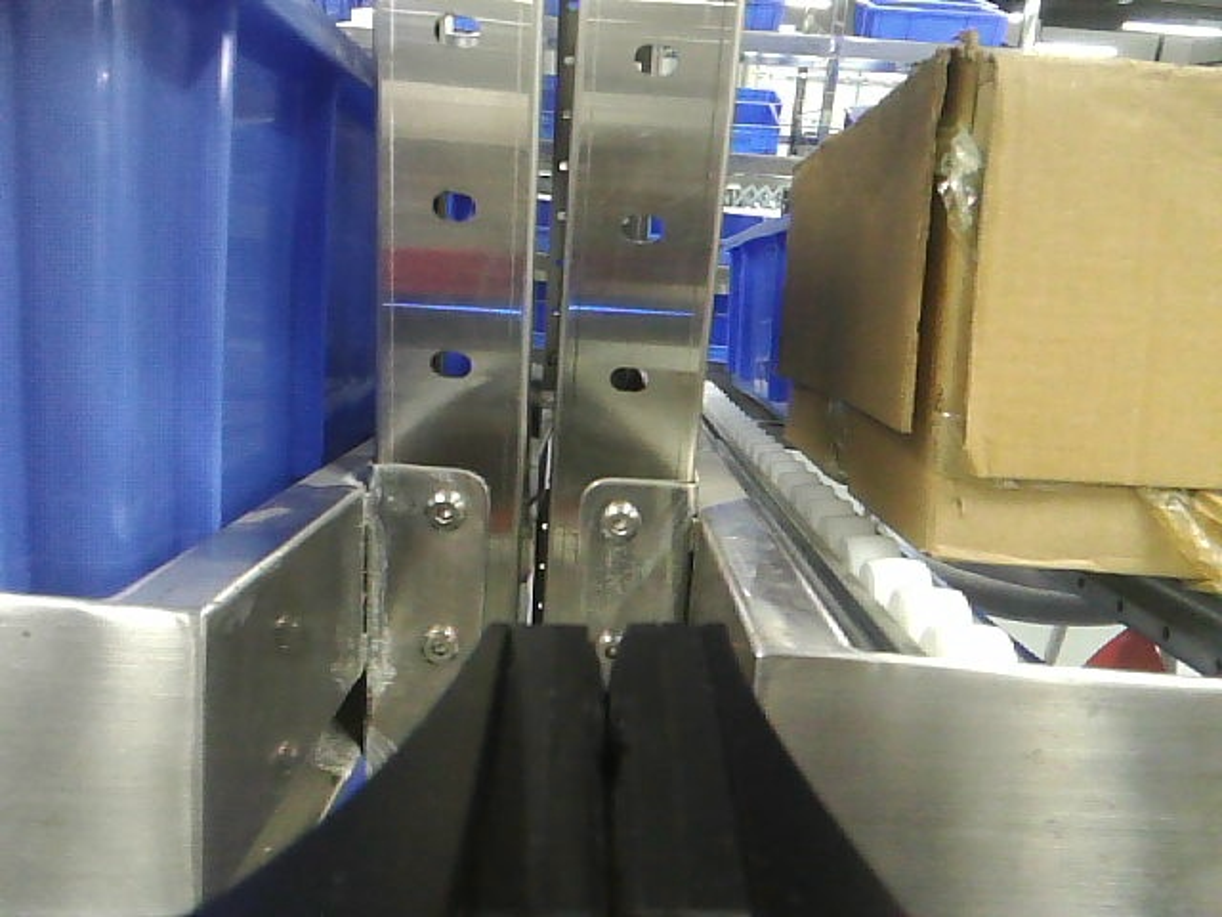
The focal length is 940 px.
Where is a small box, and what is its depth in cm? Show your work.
Pixel: (1003, 348)
Endpoints: (991, 561), (1027, 58)
Span in pixels = sqrt((1027 - 991)^2 + (561 - 58)^2) = 504 px
Real span: about 18.4 cm
Depth = focal length * real span / span in pixels = 940 * 18.4 / 504 = 34.3 cm
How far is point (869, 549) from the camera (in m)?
0.451
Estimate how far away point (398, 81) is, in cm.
24.1
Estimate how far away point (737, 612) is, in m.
0.221
